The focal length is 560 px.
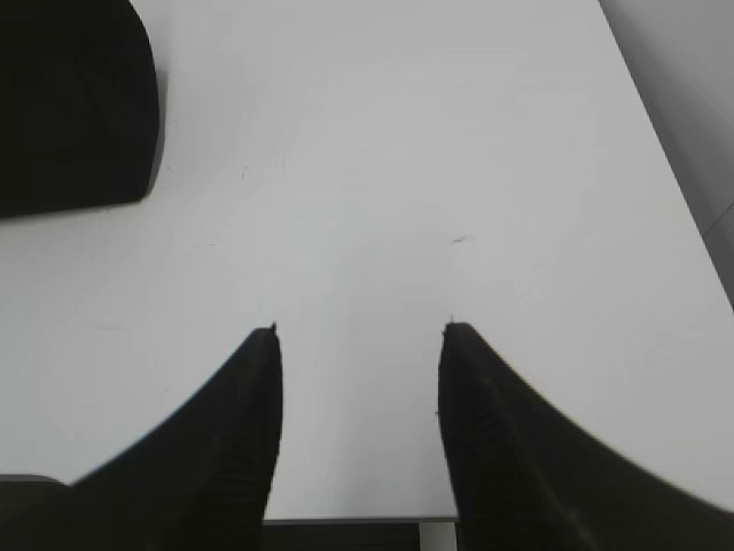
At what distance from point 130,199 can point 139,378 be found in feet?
0.431

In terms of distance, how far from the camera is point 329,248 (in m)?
0.376

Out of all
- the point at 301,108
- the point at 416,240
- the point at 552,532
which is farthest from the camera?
the point at 301,108

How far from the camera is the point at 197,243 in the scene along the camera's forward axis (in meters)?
0.378

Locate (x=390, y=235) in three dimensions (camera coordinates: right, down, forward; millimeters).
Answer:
(14, -13, 381)

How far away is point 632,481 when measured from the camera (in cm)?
6.8

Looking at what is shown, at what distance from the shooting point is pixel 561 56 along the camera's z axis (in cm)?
47.5

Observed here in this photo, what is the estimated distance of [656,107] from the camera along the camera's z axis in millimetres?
511

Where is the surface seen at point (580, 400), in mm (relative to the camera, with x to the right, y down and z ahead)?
(121, 83, 325)

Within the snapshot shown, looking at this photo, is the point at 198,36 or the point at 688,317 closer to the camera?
the point at 688,317

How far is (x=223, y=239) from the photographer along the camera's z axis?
1.244 ft

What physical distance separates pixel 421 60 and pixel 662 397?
0.311 m

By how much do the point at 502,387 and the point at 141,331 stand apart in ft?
0.987

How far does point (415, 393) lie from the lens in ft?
1.071

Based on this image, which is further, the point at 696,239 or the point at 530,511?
the point at 696,239

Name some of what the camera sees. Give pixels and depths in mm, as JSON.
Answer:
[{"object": "bag", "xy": [69, 103], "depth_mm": 342}]

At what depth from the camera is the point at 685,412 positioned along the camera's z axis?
32.3 centimetres

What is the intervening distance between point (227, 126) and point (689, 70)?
1.250ft
